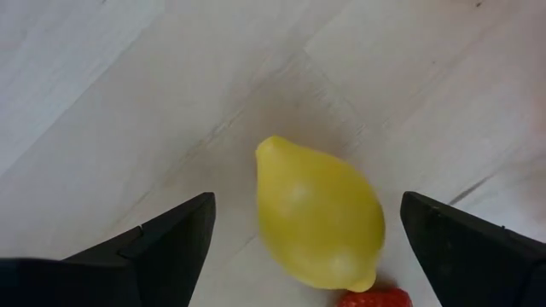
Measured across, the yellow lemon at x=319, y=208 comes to 0.04 metres.
